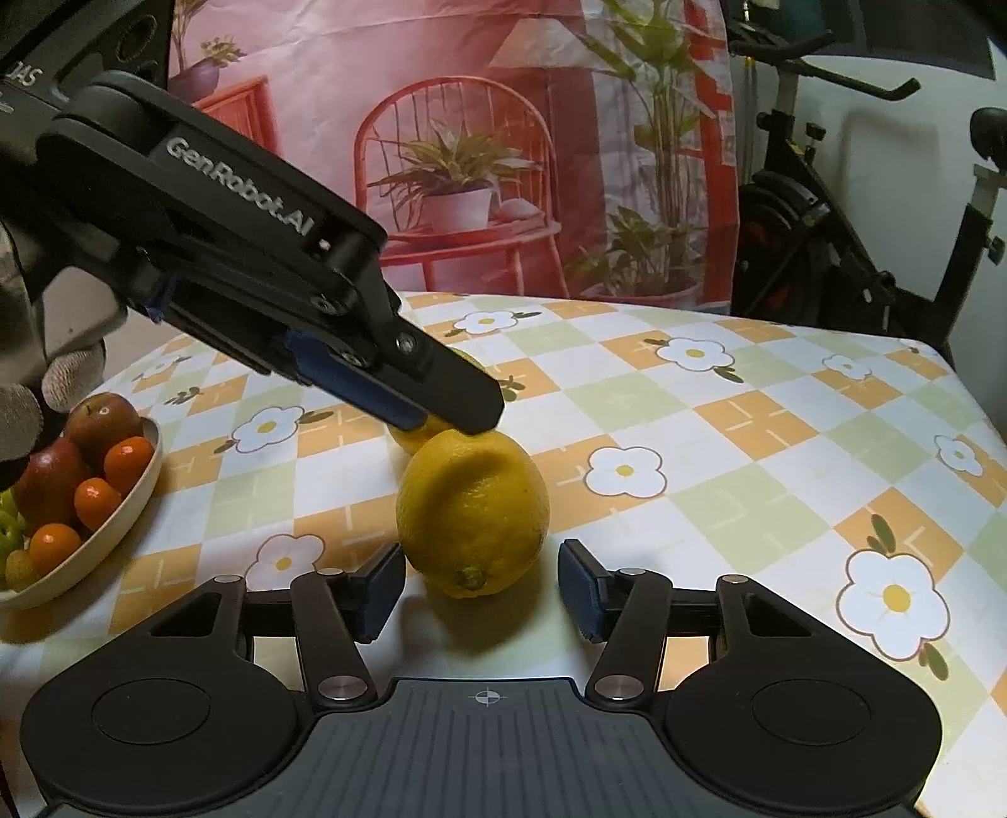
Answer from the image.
Would a gripper entering from the right border of the photo reach the beige plate near [110, 535] sooner than one entering from the left border? no
To get the red apple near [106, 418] sliding away from the lemon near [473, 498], which side of it do I hit, right or left, camera view? right
The arm must reach the lemon, starting from the red apple; which direction across the image is that, left or right? right
Pulled directly away from the camera, would the lemon lead the way ahead of the red apple? no
In a left-right mirrored copy of this photo, which side shows the beige plate near [110, 535], right or left? right
